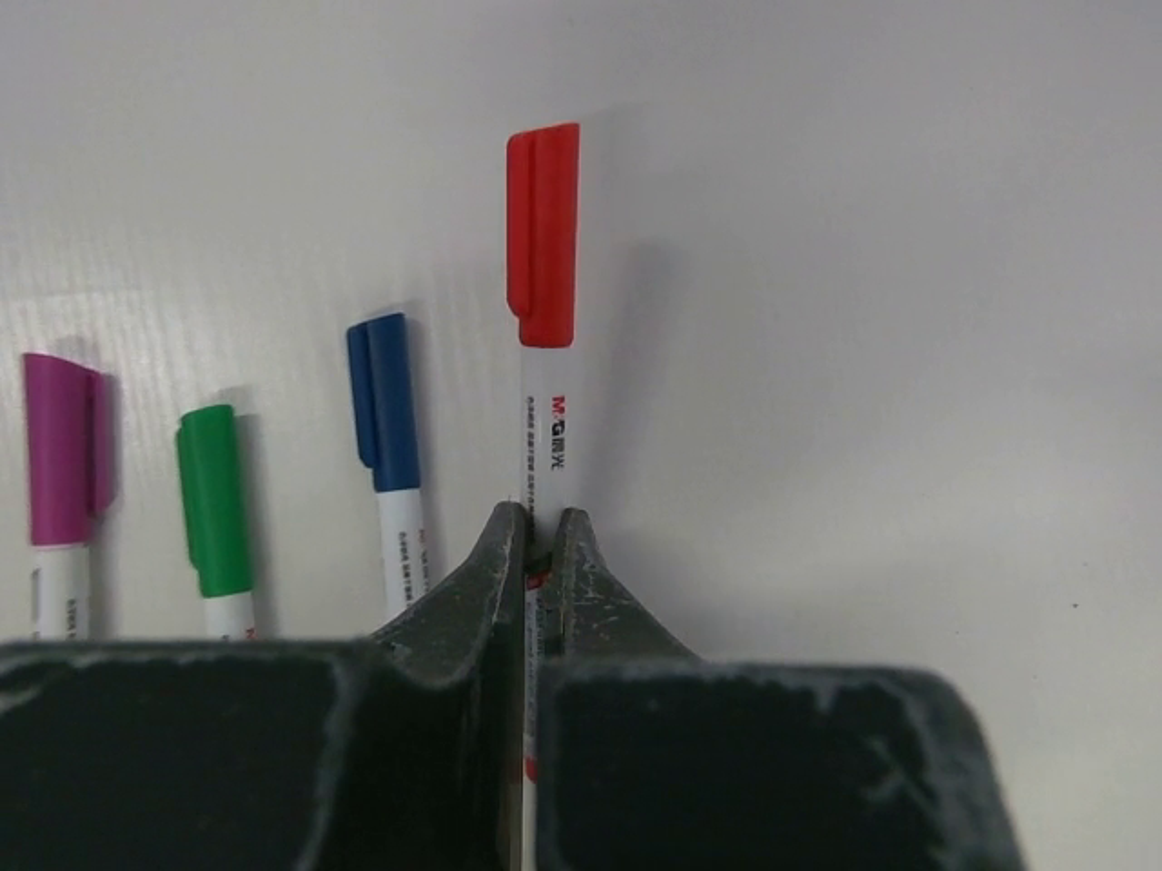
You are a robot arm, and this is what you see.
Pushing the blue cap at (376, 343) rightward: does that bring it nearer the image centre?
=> yes
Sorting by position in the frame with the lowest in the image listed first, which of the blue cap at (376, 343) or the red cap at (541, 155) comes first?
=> the blue cap
